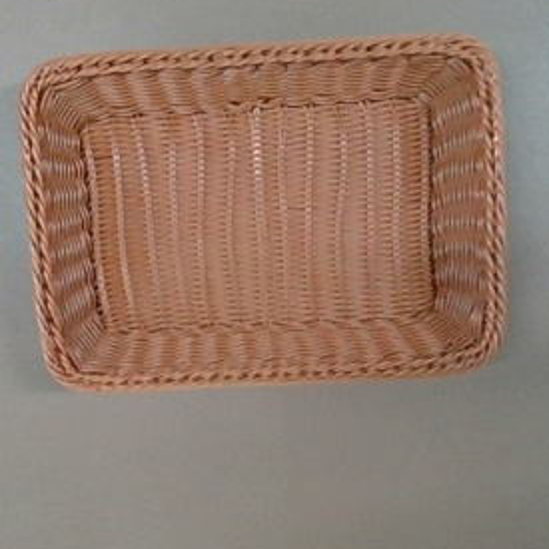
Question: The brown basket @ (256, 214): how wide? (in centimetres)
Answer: 24.3 cm.

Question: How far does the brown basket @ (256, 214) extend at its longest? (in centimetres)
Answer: 34.1 cm.

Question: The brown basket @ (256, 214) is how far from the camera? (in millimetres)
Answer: 619 mm.

